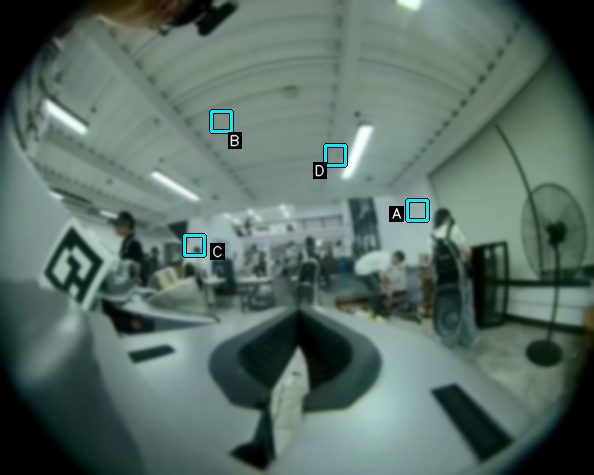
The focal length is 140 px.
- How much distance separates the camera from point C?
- Approx. 367 cm.
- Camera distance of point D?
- Approx. 213 cm.
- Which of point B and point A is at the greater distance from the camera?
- Point A.
